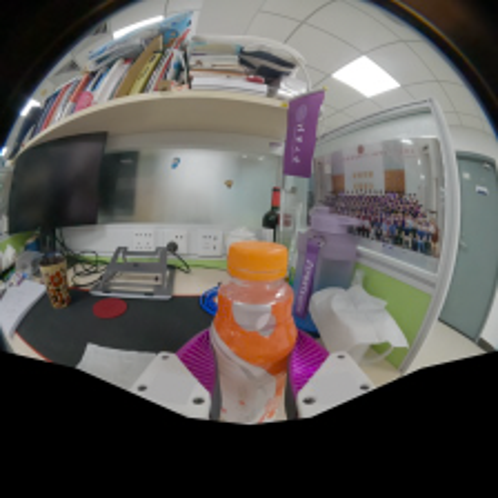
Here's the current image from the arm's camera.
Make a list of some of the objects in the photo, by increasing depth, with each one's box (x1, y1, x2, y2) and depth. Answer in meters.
- red round coaster: [93, 298, 127, 318], 0.319 m
- purple pennant flag: [285, 91, 325, 178], 0.321 m
- grey laptop stand: [89, 247, 176, 300], 0.476 m
- dark wine bottle: [262, 187, 280, 242], 0.617 m

